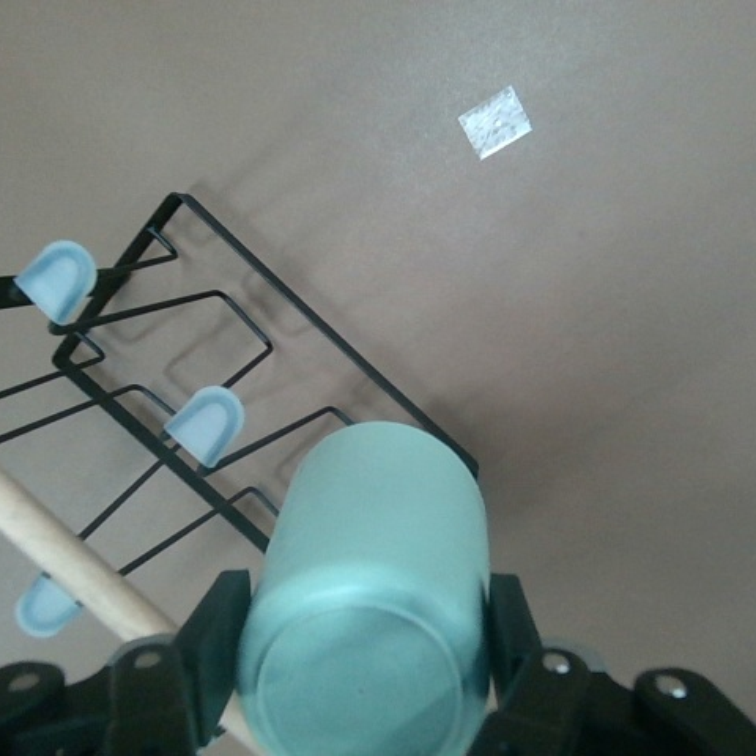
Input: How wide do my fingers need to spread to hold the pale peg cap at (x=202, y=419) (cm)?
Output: Approximately 2.4 centimeters
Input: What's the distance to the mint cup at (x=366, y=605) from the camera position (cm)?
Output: Approximately 12.8 centimeters
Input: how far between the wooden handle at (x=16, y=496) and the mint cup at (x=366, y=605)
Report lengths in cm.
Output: Approximately 13.4 centimeters
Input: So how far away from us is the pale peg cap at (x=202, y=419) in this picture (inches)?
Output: Approximately 7.9 inches
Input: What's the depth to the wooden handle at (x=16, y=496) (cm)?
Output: Approximately 19.3 centimeters
